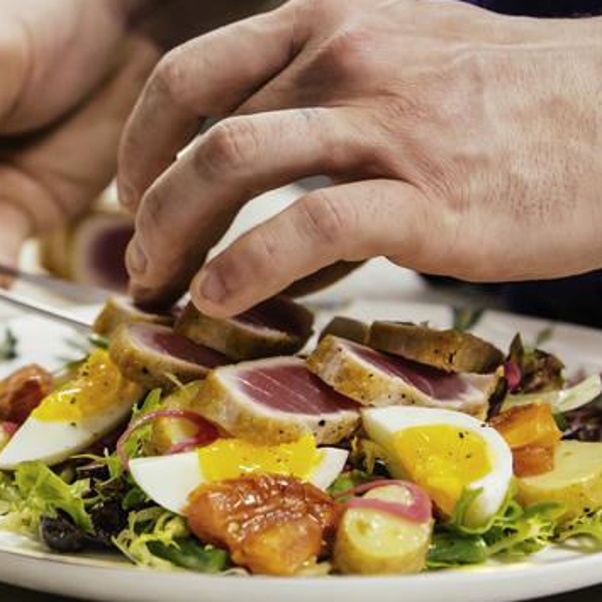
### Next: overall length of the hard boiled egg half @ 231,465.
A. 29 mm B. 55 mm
B

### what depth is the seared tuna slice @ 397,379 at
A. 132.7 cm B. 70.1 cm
B

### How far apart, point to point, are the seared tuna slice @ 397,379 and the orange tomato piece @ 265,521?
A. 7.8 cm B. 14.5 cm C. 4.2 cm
A

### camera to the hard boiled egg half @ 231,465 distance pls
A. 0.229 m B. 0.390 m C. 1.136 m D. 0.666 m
D

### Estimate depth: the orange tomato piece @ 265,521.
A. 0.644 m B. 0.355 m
A

